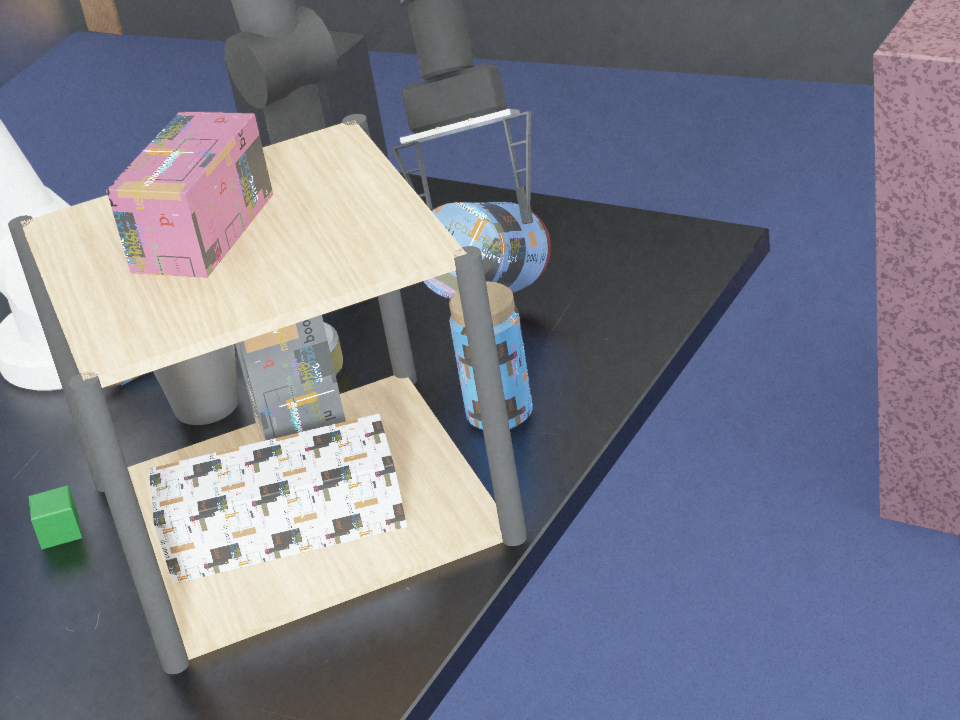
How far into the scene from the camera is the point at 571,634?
2.718 metres

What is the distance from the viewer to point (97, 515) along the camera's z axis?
1.569 metres

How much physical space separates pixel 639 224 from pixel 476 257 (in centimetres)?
57.6

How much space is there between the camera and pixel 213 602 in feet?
4.709

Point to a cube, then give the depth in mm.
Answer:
(55, 517), 1525 mm

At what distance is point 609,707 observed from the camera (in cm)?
258.2

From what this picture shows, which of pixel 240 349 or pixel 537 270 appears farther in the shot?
pixel 537 270

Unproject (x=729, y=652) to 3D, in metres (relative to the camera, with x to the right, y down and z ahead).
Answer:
(0.371, 0.435, 2.640)

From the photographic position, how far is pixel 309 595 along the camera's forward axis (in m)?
1.426

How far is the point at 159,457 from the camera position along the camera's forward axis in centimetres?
161.0

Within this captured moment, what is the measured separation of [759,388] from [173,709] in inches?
77.38

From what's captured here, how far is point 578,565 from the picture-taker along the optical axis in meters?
2.845

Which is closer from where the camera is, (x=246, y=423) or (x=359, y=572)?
(x=359, y=572)

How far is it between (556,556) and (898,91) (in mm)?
942

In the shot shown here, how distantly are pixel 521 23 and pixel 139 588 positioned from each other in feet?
10.470

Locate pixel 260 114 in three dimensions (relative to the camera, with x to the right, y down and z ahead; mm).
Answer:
(-353, -395, 2853)

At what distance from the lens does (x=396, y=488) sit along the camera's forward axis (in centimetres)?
145.5

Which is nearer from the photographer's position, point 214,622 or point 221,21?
point 214,622
